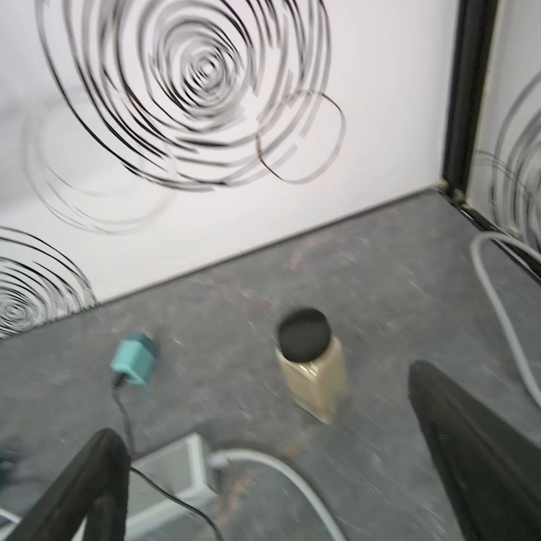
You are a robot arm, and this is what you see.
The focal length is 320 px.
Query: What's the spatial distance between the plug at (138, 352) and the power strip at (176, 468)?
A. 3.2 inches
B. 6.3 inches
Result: B.
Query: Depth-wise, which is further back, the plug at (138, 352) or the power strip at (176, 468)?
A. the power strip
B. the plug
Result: B.
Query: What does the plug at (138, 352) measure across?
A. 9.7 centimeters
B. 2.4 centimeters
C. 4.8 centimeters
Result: C.
